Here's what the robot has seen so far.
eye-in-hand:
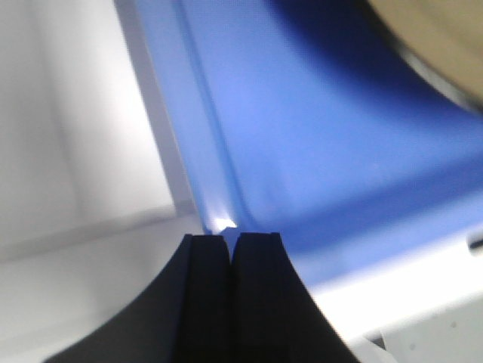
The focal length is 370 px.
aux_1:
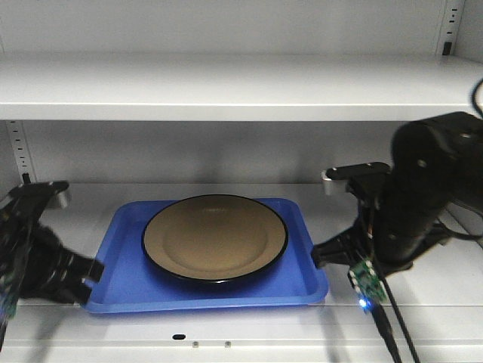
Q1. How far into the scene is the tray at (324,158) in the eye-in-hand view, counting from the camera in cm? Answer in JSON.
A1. {"estimate_cm": 18.3}

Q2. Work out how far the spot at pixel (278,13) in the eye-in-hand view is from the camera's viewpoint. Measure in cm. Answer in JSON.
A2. {"estimate_cm": 18.6}

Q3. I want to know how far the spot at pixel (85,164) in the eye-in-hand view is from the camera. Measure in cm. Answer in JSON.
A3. {"estimate_cm": 16.9}

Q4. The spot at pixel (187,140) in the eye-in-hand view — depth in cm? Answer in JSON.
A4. {"estimate_cm": 16.2}

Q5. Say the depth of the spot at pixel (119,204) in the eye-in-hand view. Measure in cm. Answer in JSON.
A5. {"estimate_cm": 16.9}

